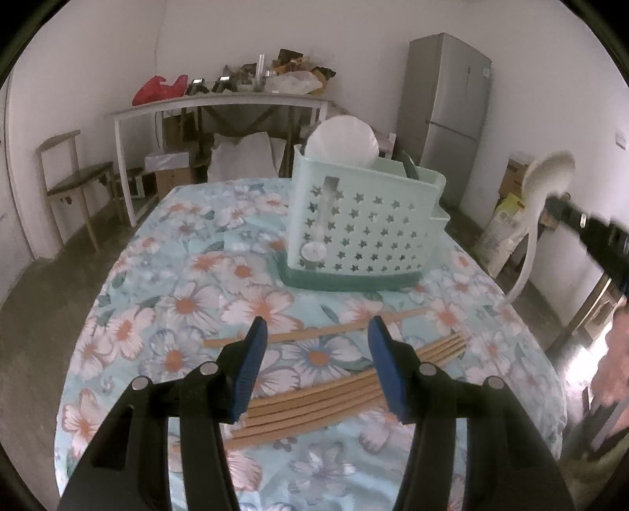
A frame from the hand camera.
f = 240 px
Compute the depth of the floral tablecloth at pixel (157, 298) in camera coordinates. I'd say 20.1 cm.
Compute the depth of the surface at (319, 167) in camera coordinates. I'd say 18.4 cm.
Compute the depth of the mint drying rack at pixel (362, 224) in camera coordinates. I'd say 22.2 cm.
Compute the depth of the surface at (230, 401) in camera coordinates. I'd say 6.3 cm.
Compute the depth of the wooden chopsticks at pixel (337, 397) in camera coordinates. I'd say 16.5 cm.
